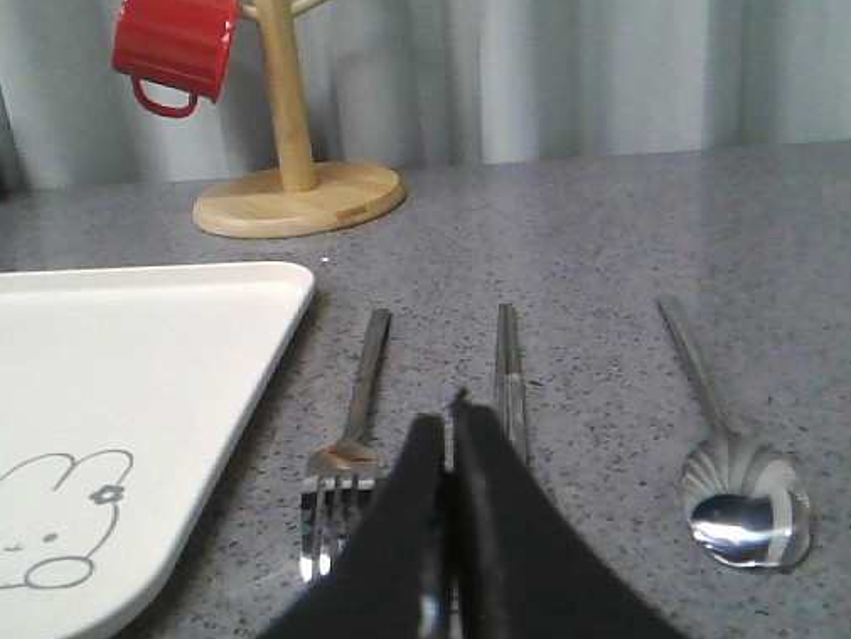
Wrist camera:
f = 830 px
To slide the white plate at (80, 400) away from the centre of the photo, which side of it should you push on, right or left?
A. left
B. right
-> B.
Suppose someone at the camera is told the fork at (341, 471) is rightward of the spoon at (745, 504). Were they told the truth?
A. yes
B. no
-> B.
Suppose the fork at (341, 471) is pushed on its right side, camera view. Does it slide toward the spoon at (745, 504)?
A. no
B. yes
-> A.
